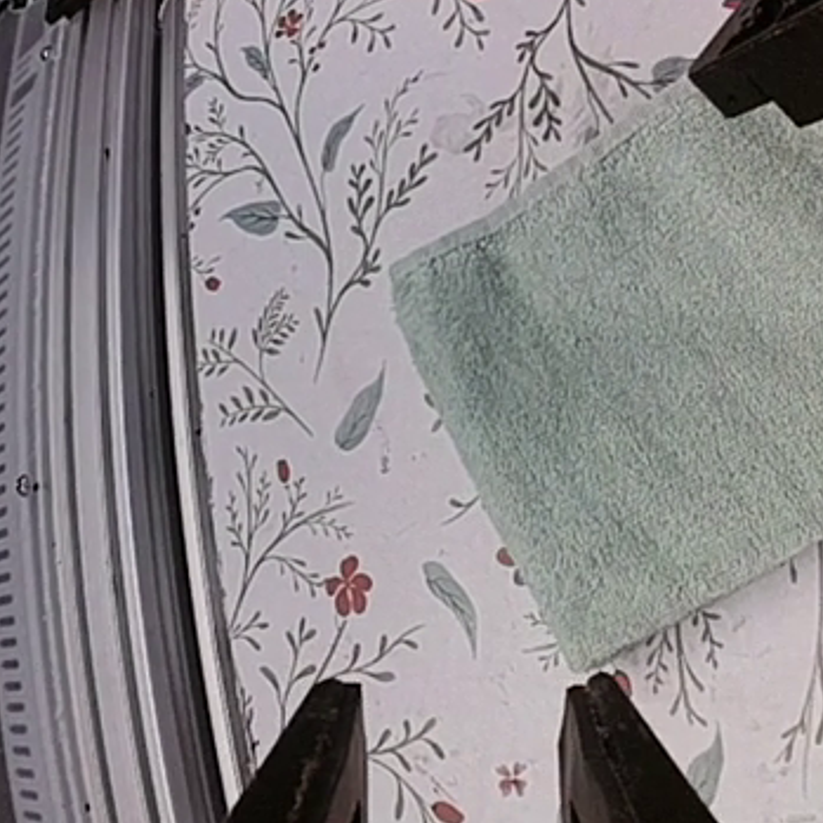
How far across, left or right, is the green towel at (727, 326) from the jaws (centimeters)? Tell me briefly.
About 7.0 cm to the right.
In gripper-forward terms, how far away is the green towel at (727, 326) from the tips (centimeters)? Tell me briefly.
11.5 cm along the approach axis.
